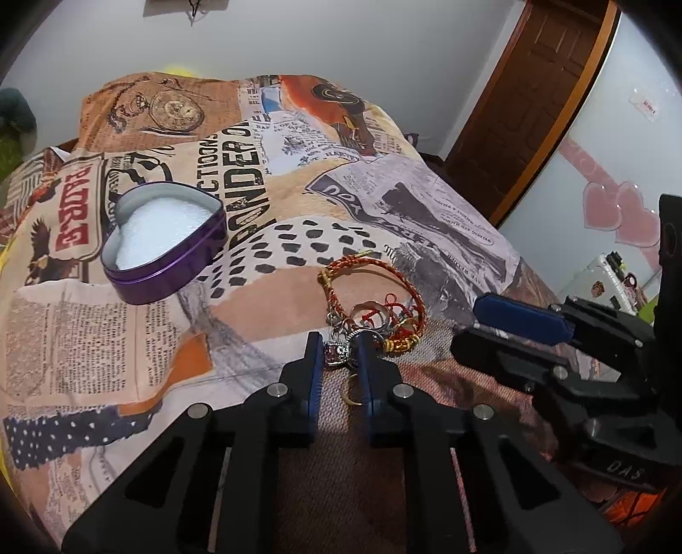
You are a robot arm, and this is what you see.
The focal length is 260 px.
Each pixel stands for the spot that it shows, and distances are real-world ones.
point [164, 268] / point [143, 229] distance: 0.05 m.
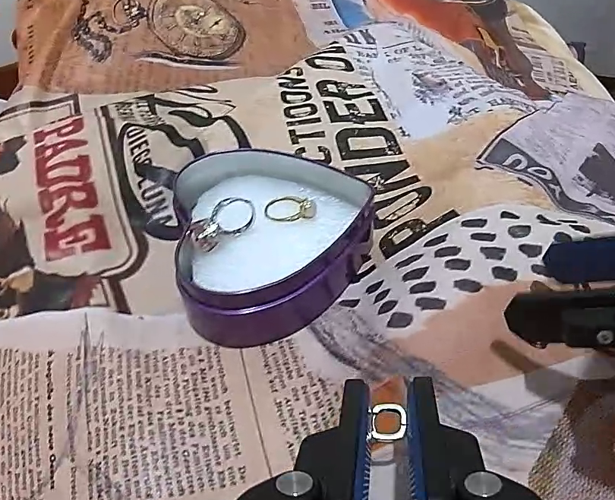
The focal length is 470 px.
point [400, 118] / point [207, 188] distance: 0.15 m.
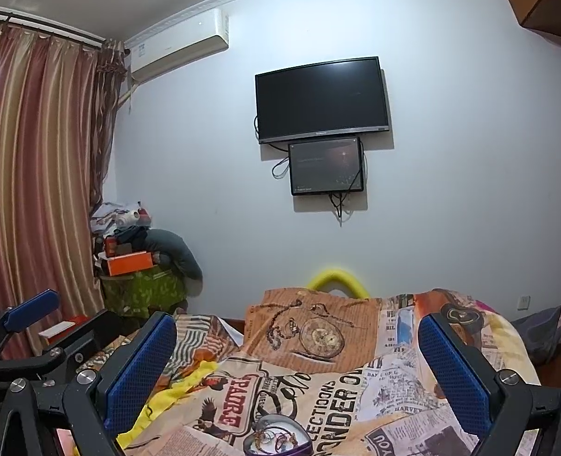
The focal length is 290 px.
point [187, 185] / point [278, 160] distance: 0.66 m.
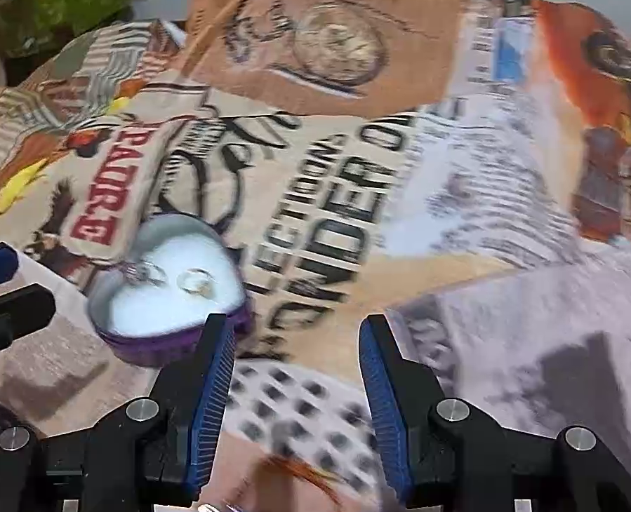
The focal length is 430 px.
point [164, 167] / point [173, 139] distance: 0.04 m.
